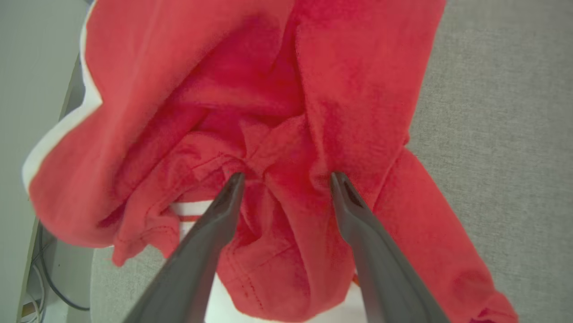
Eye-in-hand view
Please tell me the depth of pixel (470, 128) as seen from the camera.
Approximately 0.118 m.
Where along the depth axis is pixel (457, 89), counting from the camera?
0.122 m, roughly.
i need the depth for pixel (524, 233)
The camera is 0.108 m from pixel (524, 233).
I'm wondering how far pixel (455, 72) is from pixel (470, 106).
That's roughly 0.021 m.
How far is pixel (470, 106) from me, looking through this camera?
Approximately 0.119 m.
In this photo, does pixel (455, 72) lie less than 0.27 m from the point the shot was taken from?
yes
